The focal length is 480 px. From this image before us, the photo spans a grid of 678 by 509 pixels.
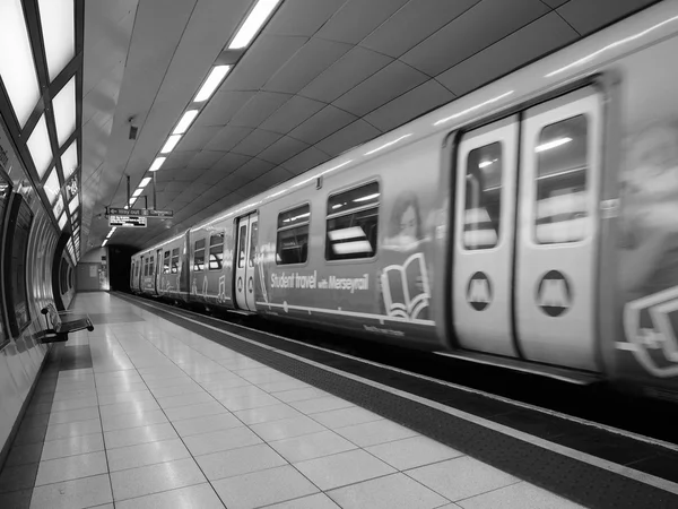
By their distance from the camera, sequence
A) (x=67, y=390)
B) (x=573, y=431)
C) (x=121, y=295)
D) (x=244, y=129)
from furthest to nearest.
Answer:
(x=121, y=295) → (x=244, y=129) → (x=67, y=390) → (x=573, y=431)

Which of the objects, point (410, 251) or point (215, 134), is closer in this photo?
point (410, 251)

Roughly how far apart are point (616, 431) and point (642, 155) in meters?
1.87

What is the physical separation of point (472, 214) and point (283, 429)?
2373mm

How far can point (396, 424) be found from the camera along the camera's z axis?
12.1 ft

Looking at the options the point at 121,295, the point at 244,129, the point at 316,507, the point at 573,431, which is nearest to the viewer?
the point at 316,507

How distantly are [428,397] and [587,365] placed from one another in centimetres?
152

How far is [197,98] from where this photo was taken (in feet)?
29.1

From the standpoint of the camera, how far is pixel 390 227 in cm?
510

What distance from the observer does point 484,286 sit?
155 inches

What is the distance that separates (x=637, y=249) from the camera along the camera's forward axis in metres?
2.85

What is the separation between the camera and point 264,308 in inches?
336

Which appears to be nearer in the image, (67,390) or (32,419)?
(32,419)

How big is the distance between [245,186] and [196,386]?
14.1 meters

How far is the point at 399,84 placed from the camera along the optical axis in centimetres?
925

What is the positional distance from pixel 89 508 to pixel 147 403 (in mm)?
2039

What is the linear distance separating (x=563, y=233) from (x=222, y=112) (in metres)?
9.18

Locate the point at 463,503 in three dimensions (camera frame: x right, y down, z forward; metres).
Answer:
(0.64, 1.29, 2.47)

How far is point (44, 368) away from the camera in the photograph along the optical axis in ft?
20.2

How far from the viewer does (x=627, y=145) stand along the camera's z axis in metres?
2.97

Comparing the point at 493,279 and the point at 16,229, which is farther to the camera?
the point at 16,229

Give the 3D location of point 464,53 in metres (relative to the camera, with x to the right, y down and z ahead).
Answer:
(2.11, -3.36, 8.04)

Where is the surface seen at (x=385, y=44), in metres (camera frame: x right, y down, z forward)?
(0.78, -3.48, 7.97)
